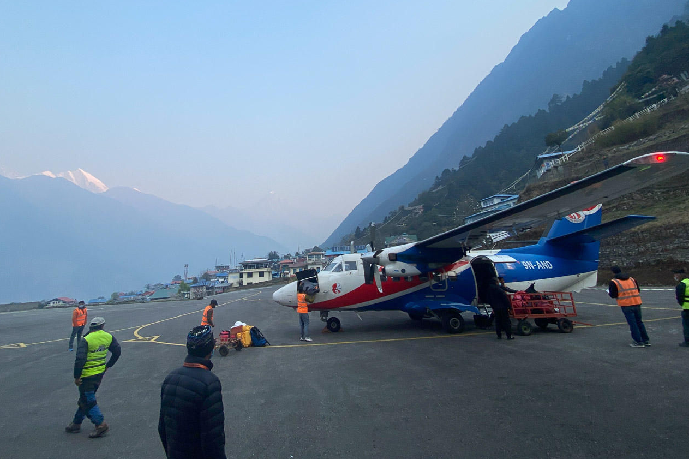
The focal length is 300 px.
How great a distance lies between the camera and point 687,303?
6232 millimetres

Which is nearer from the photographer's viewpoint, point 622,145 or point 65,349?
point 65,349

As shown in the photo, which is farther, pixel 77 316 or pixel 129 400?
pixel 77 316

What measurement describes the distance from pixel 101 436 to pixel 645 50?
290 ft

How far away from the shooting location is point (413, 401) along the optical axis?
15.6 ft

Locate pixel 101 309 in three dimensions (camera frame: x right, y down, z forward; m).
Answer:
(-24.82, 8.22, 31.26)

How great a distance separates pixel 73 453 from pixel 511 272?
12034 millimetres

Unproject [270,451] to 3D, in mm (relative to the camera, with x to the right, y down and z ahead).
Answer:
(-895, 2683, 3683)

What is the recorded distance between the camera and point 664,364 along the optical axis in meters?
5.58

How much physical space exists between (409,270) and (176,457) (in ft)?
27.1

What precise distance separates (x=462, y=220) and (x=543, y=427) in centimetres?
6602

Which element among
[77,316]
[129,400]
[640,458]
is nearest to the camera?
[640,458]

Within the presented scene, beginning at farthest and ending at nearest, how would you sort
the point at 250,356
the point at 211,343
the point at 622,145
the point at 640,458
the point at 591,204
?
the point at 622,145 > the point at 250,356 > the point at 591,204 > the point at 640,458 > the point at 211,343

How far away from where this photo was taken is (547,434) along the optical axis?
3.66 m

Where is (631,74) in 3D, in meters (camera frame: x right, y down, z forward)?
(51.10, -27.50, 53.81)

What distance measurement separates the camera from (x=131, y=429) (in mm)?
4429

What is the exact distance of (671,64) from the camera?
4554 cm

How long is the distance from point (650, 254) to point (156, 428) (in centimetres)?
2950

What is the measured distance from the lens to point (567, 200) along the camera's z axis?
20.9 ft

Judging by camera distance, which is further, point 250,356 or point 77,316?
point 77,316

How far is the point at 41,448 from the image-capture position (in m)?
4.09

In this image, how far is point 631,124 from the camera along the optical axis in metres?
37.7

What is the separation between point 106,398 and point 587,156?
5251 cm
